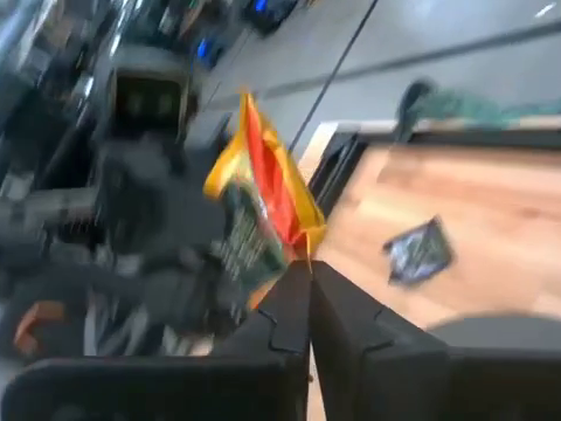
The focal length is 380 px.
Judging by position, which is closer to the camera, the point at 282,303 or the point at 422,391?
the point at 422,391

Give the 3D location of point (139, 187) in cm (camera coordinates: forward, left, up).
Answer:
(19.0, 7.1, 1.1)

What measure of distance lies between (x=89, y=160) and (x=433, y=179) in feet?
1.277

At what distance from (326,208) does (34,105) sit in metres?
0.442

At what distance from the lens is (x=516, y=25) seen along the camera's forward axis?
1.689 m

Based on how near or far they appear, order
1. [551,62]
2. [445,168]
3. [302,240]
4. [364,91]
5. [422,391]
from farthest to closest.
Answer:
[364,91] → [551,62] → [445,168] → [302,240] → [422,391]

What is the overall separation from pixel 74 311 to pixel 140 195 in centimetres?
215.6

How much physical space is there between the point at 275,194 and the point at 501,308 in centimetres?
30.7

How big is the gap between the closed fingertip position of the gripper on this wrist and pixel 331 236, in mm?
476

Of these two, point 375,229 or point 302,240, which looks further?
point 375,229

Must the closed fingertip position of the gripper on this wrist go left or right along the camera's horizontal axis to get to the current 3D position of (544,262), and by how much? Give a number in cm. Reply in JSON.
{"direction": "right", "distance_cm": 22.1}

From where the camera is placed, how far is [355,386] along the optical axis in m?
0.065

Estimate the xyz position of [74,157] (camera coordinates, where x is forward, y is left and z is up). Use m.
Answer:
(0.253, 0.140, 0.036)

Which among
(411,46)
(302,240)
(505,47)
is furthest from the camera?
(411,46)

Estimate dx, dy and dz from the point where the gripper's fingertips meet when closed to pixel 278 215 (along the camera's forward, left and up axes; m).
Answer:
(0.014, 0.009, 0.018)

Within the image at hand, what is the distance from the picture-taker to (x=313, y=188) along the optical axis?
2.147ft

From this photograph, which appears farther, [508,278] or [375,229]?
[375,229]

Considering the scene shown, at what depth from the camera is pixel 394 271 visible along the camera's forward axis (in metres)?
0.433

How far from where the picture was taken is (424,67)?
2.068 metres

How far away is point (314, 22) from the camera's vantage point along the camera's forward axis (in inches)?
151.32

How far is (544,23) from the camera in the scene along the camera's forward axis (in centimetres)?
157.0

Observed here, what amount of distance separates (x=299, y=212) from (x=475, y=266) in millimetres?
322

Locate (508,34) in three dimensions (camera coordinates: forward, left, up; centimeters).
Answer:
(169.0, -101.4, 78.1)

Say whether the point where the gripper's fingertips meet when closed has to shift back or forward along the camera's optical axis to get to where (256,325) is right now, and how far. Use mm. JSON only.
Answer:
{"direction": "back", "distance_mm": 43}

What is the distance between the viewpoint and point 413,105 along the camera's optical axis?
1.708ft

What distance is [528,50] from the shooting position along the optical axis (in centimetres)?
156.3

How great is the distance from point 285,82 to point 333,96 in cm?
105.8
